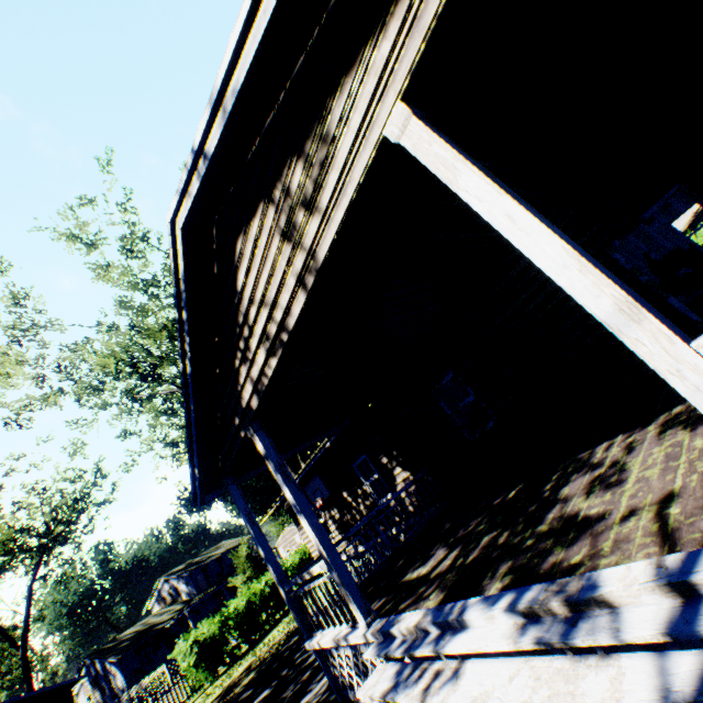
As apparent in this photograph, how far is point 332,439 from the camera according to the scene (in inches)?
435

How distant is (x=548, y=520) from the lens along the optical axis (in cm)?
417

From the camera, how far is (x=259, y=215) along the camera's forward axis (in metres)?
4.21

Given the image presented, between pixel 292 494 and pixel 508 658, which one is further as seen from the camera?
pixel 292 494

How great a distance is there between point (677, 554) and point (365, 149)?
3561 mm

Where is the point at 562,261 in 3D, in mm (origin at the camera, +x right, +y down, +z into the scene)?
(1265, -536, 2104)

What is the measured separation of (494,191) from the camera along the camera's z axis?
2.28m

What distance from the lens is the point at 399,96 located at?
257 centimetres

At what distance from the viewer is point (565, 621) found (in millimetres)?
2486

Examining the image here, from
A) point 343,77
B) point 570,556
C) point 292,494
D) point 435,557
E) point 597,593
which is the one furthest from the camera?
point 435,557

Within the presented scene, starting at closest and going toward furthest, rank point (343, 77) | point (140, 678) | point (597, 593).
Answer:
point (597, 593) < point (343, 77) < point (140, 678)

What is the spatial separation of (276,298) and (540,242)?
3077 mm

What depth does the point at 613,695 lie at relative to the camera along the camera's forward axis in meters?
2.02

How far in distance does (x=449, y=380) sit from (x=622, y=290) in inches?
451

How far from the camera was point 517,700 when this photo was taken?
8.03 ft

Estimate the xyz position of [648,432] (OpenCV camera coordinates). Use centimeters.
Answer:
(379, 103, 448)

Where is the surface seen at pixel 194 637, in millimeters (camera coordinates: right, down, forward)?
(-7612, 13915, 17094)

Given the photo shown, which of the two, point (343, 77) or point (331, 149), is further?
point (331, 149)

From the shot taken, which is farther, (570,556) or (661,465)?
(661,465)

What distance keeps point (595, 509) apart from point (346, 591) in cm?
346

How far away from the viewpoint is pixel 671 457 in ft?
11.5

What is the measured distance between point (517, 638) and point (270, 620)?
23.2 meters

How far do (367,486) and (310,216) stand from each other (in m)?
10.8
